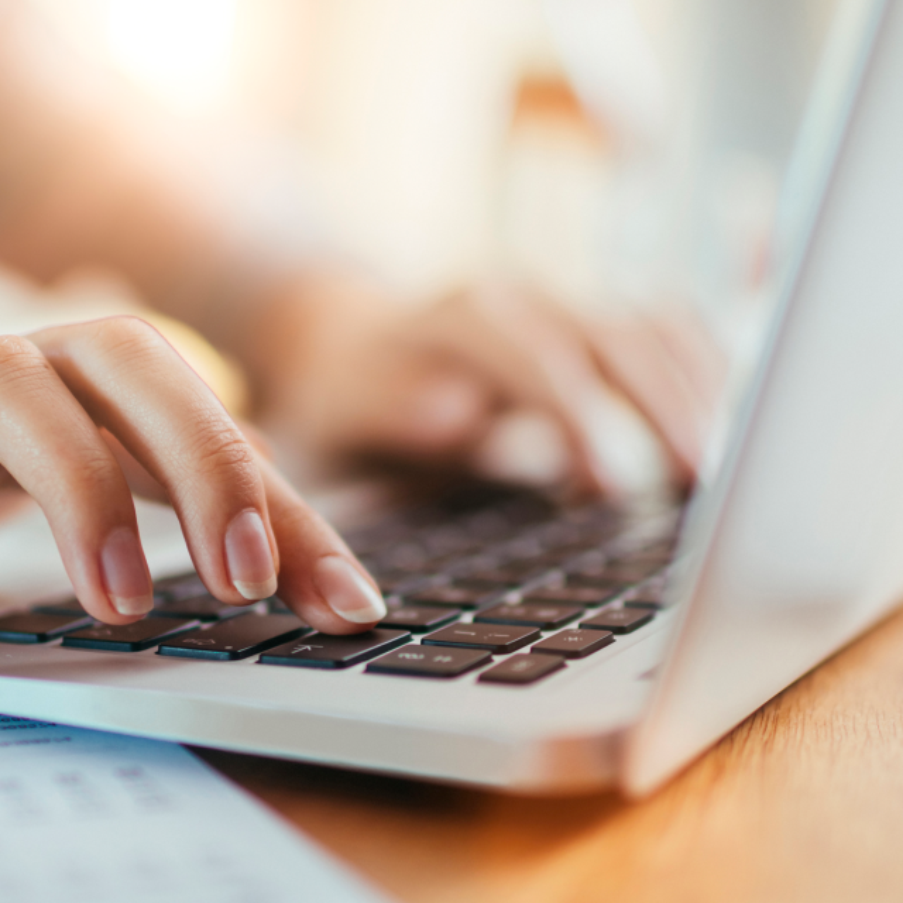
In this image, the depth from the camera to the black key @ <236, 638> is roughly 7.0 inches.
